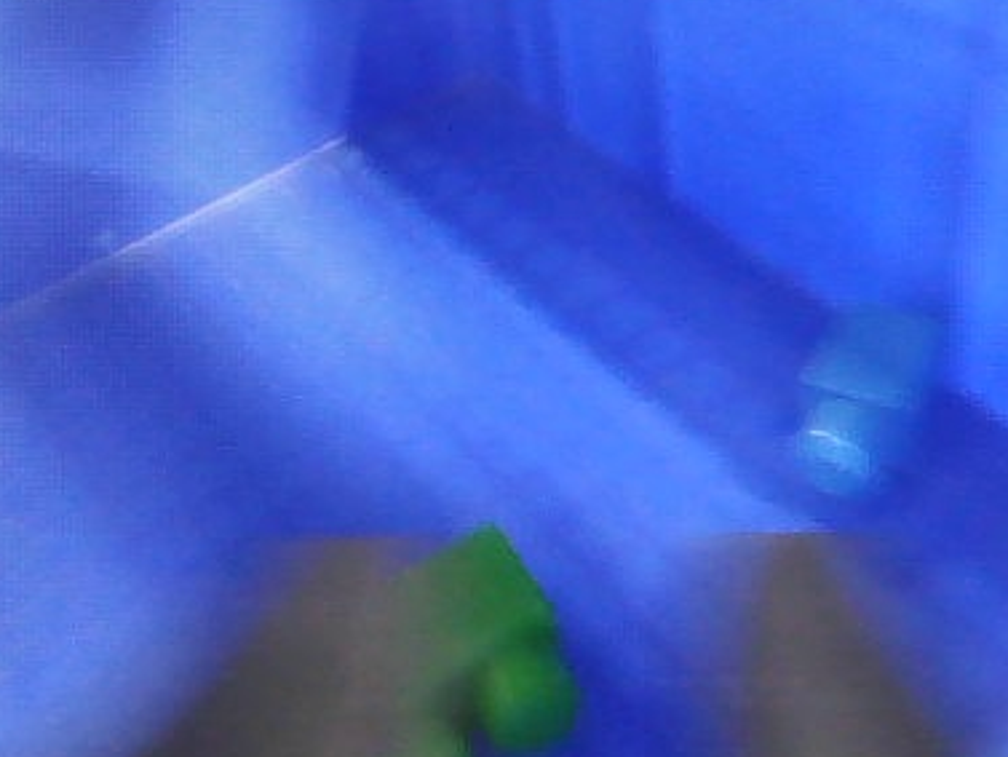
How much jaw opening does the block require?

Approx. 1.4 inches.

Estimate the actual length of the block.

Approx. 2.3 inches.

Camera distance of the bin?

Approx. 15.3 inches.

